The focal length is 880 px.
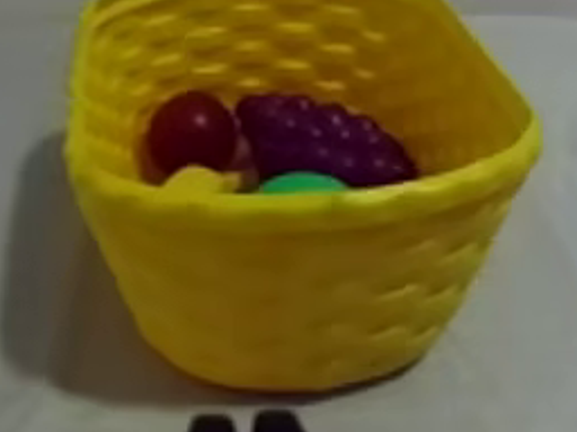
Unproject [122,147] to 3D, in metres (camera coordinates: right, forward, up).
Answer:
(-0.087, 0.455, 0.037)

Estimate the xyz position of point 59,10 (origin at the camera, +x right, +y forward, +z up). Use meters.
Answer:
(-0.190, 0.701, 0.174)

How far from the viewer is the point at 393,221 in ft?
1.00

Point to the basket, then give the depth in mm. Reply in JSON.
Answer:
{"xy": [289, 271], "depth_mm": 312}

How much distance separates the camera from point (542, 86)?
611 mm

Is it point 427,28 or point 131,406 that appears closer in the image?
point 131,406

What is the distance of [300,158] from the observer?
1.433ft

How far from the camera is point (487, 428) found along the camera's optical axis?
1.185ft

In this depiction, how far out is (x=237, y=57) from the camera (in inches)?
19.87

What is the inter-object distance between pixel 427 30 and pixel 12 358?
0.889ft

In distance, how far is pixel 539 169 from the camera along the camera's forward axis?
0.53 meters

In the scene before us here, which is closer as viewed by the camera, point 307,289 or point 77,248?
point 307,289

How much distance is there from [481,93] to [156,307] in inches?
7.03

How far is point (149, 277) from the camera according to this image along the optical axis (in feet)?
1.09

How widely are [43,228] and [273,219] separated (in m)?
0.21

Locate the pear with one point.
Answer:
(300, 185)

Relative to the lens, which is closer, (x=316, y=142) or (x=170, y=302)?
(x=170, y=302)

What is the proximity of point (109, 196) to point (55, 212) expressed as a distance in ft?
0.59

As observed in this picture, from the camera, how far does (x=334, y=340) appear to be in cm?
34.3
